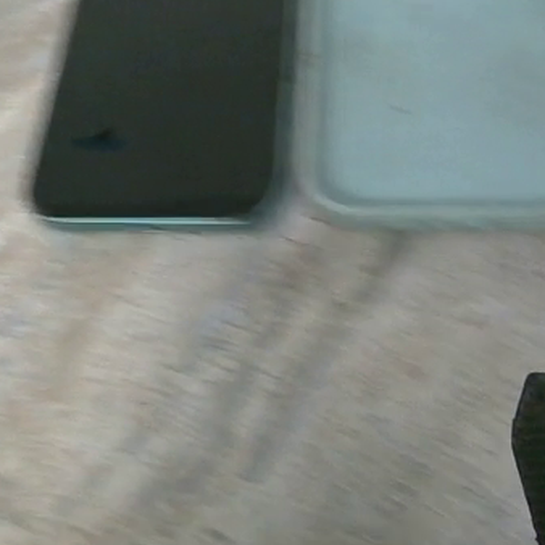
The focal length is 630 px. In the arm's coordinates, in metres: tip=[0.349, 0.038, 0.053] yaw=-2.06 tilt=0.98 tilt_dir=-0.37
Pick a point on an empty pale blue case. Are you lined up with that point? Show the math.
Empty pale blue case: at (453, 18)
Going straight down, the gripper lands at: (284, 446)
Gap right in the image ≈ 0.053 m
Gap up in the image ≈ 0.112 m
Image right, in the arm's axes = (cos(yaw), sin(yaw)) = (cos(-2.06), sin(-2.06)) = (-0.470, -0.883)
Image up, in the arm's axes = (-sin(yaw), cos(yaw)) = (0.883, -0.470)
Move = gap right × image right + gap up × image up = 0.053 × (-0.470, -0.883) + 0.112 × (0.883, -0.470) = (0.074, -0.099) m
Target = tip + move = (0.349, 0.038) + (0.074, -0.099) = (0.423, -0.061) m
Distance to move = √(0.074² + (-0.099)²) = 0.124 m
Lined up (within 0.02 m)? 0.124 ≥ 0.02, so no
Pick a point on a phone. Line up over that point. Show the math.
Phone: at (179, 26)
Going straight down, the gripper lands at: (284, 446)
Gap right in the image ≈ -0.025 m
Gap up in the image ≈ 0.113 m
Image right, in the arm's axes = (cos(yaw), sin(yaw)) = (cos(-2.06), sin(-2.06)) = (-0.470, -0.883)
Image up, in the arm's axes = (-sin(yaw), cos(yaw)) = (0.883, -0.470)
Move = gap right × image right + gap up × image up = -0.025 × (-0.470, -0.883) + 0.113 × (0.883, -0.470) = (0.112, -0.031) m
Target = tip + move = (0.349, 0.038) + (0.112, -0.031) = (0.461, 0.007) m
Distance to move = √(0.112² + (-0.031)²) = 0.116 m
Already lined up (within 0.02 m)? 0.116 ≥ 0.02, so no
